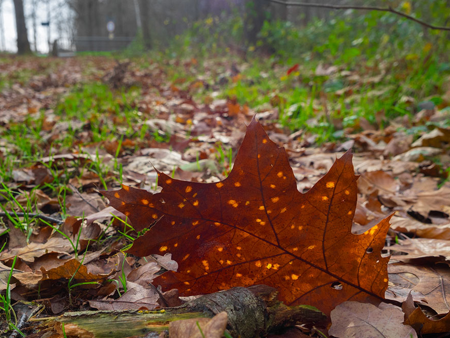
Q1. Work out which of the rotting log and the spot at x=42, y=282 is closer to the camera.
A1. the rotting log

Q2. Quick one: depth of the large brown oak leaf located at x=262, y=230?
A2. 217 millimeters

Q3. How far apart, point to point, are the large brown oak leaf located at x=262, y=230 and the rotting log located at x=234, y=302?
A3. 39 millimeters

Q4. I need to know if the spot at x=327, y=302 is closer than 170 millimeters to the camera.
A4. no

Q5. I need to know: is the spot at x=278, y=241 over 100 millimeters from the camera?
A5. yes

